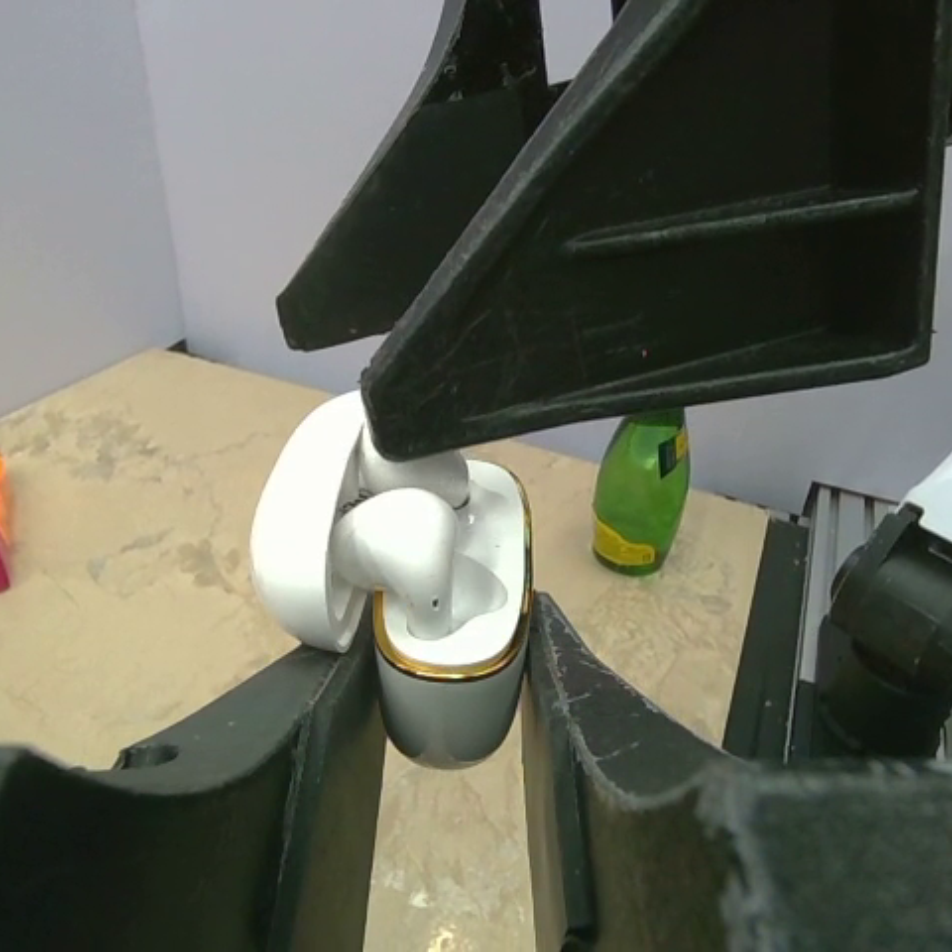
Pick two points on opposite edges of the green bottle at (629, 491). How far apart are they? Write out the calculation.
Actual size ≈ 6.7 cm
Opposite edges: (595, 491), (687, 491)
Apparent size = 687 − 595 = 92 px
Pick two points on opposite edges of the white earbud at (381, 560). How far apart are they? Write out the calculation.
Actual size ≈ 1.6 cm
Opposite edges: (331, 558), (452, 565)
Apparent size = √((452 − 331)² + (565 − 558)²) = 121 px
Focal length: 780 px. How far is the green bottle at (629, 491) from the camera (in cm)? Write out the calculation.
Distance from the camera = focal length × actual size ÷ apparent size = 780 × 6.7 ÷ 92 = 56.8 cm
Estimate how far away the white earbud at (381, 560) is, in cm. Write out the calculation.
Distance from the camera = focal length × actual size ÷ apparent size = 780 × 1.6 ÷ 121 = 10.3 cm
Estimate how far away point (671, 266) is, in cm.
10.8
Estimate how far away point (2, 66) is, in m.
0.656
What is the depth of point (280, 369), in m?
0.905
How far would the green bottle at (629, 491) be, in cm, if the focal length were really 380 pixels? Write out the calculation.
Distance from the camera = focal length × actual size ÷ apparent size = 380 × 6.7 ÷ 92 = 27.7 cm
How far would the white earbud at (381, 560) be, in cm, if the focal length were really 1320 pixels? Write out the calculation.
Distance from the camera = focal length × actual size ÷ apparent size = 1320 × 1.6 ÷ 121 = 17.5 cm
